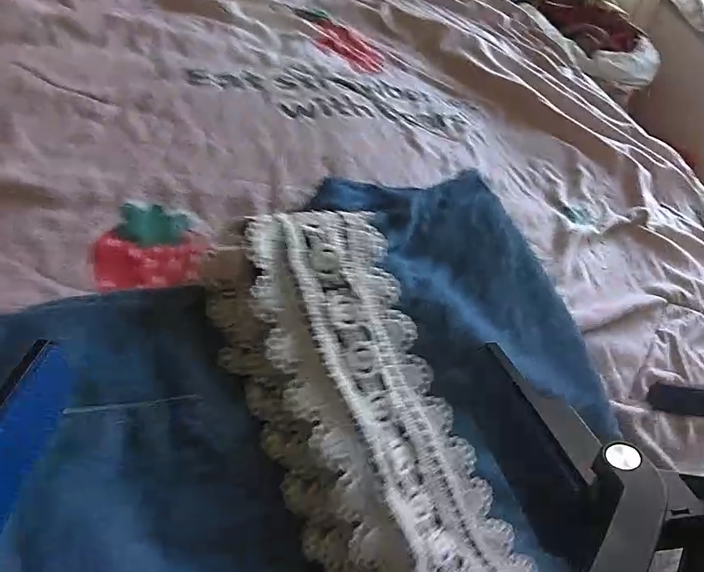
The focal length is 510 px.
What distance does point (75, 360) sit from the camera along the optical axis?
148 mm

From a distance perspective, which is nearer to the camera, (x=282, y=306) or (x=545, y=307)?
(x=282, y=306)

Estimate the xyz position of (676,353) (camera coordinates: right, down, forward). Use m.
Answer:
(0.233, 0.056, 0.312)

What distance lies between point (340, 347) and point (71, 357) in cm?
9.3

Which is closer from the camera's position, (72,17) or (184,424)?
(184,424)

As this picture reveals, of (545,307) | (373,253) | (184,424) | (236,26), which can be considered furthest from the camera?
(236,26)

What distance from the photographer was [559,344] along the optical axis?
252 millimetres

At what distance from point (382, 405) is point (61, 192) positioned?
0.17 metres

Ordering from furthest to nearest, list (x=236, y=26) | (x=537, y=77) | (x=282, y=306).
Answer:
(x=537, y=77)
(x=236, y=26)
(x=282, y=306)

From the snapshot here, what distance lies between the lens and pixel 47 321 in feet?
0.48

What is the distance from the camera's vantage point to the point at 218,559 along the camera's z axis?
0.14m

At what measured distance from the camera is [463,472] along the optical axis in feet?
0.63

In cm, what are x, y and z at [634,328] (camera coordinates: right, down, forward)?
(19.2, 3.4, 31.0)

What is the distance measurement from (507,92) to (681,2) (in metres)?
1.65

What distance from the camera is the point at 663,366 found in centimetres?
29.7

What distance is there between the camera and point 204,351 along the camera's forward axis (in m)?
0.18

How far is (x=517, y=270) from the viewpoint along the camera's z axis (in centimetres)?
26.0

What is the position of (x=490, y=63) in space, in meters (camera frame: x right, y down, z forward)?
(0.152, -0.224, 0.487)

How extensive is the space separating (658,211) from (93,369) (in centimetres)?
49.5

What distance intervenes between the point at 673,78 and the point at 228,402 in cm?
194.2

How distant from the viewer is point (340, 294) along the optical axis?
0.638 feet

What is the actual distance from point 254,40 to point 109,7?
118mm
